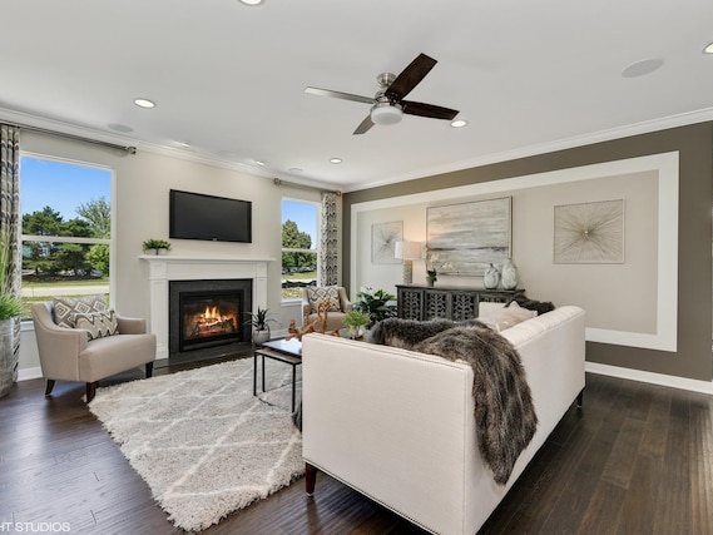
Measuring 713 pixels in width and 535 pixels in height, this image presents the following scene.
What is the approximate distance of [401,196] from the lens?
19.6ft

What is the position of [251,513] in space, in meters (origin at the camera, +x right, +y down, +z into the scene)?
(-0.52, 1.22, 1.77)

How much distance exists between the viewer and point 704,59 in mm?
2453

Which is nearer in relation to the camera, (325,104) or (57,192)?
(325,104)

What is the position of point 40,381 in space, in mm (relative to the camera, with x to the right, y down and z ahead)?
(-3274, 1186, 3805)

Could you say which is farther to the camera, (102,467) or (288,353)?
(288,353)

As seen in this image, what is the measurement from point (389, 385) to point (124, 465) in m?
1.84

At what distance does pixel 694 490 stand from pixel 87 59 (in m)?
4.87

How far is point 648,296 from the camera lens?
359 cm

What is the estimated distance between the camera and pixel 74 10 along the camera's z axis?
221 cm

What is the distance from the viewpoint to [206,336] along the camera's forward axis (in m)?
5.22

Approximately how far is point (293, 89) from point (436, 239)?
124 inches

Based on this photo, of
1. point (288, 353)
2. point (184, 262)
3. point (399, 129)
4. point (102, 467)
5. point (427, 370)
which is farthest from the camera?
point (184, 262)

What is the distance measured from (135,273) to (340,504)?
13.2ft

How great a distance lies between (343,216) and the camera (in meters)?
7.04

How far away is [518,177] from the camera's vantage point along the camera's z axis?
453 cm

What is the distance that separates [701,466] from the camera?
2.09 m

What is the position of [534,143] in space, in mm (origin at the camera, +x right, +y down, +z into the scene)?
(2200, -1530, 4245)

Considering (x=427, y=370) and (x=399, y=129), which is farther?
(x=399, y=129)

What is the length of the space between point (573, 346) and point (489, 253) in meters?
2.34

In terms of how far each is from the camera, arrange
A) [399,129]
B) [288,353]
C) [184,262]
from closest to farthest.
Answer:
[288,353]
[399,129]
[184,262]

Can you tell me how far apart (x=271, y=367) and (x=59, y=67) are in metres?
3.31

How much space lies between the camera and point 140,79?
301 cm
